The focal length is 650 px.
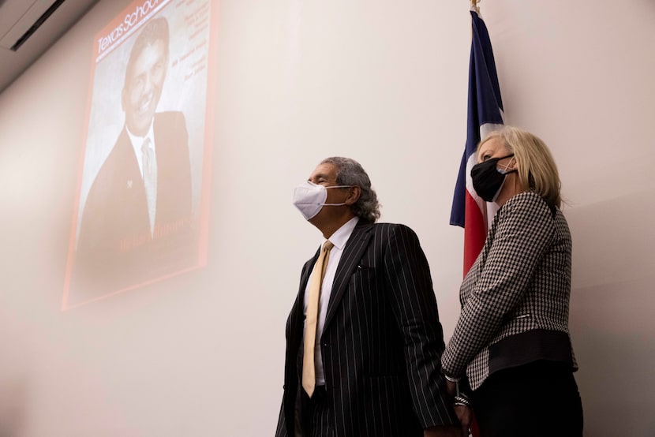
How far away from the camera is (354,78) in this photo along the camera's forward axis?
310cm

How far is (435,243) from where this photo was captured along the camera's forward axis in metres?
2.49

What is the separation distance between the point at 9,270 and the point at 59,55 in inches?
79.8

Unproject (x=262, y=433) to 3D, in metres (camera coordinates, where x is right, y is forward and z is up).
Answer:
(-0.28, 2.85, -0.94)

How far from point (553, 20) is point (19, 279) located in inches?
177

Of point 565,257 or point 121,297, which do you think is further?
point 121,297

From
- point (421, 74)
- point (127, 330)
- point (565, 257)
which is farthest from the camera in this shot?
point (127, 330)

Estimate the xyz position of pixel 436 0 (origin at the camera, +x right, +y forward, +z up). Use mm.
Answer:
(479, 2848, 955)

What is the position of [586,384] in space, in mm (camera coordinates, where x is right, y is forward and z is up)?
(754, 1892, -483)

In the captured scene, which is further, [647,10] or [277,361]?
[277,361]

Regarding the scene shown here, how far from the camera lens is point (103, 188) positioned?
15.0ft

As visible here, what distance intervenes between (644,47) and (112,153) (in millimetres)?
3552

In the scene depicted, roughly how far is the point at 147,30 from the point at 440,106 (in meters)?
2.79

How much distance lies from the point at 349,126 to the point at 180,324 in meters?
1.40

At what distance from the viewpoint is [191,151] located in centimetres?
383

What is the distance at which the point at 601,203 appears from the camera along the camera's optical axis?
6.67 feet

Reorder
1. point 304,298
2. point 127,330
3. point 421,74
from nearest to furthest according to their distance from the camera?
point 304,298
point 421,74
point 127,330

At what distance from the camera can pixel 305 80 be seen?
338cm

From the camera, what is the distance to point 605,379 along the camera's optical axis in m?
1.86

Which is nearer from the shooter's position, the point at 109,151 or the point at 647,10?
the point at 647,10

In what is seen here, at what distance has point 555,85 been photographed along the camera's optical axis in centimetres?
228

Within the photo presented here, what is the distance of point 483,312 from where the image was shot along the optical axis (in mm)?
1509

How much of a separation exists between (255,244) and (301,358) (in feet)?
4.54
